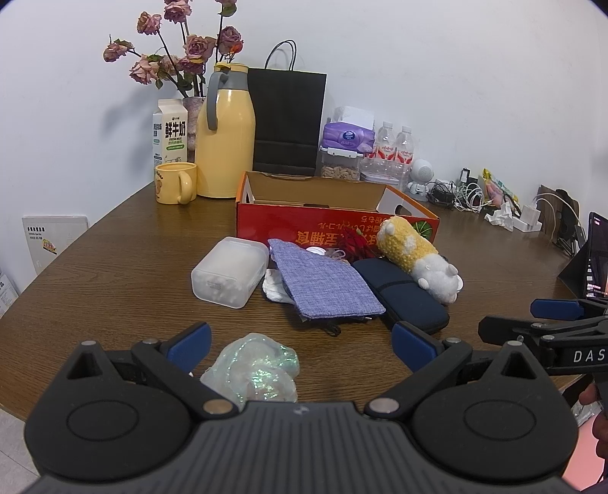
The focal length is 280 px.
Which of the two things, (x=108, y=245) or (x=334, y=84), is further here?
(x=334, y=84)

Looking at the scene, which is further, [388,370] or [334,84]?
[334,84]

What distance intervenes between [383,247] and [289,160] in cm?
46.8

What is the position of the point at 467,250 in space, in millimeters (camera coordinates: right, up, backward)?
(346, 8, -525)

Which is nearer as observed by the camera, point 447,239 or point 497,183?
point 447,239

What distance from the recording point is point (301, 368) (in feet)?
0.762

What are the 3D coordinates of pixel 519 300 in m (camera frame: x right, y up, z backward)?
(0.358, -0.077, -0.365)

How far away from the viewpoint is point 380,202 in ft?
2.109

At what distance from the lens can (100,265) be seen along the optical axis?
1.071ft

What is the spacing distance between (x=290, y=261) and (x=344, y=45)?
74.9 cm

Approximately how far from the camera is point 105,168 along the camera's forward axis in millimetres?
772

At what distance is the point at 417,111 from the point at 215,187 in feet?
2.241

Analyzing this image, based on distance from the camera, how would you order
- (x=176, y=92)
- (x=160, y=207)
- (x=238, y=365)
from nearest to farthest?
(x=238, y=365) → (x=160, y=207) → (x=176, y=92)

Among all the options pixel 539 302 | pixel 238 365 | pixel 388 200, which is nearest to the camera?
pixel 238 365

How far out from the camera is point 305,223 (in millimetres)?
404

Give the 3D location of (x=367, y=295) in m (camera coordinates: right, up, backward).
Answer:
(0.071, -0.045, -0.305)

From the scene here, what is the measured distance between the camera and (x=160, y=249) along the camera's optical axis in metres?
0.388

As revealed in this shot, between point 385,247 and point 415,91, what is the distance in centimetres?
71.2

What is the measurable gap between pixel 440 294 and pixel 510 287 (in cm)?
22.3

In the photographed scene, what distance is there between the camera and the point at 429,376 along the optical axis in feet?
0.232

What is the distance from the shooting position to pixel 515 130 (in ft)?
2.722

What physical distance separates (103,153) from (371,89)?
90.6cm

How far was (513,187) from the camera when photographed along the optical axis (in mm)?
945
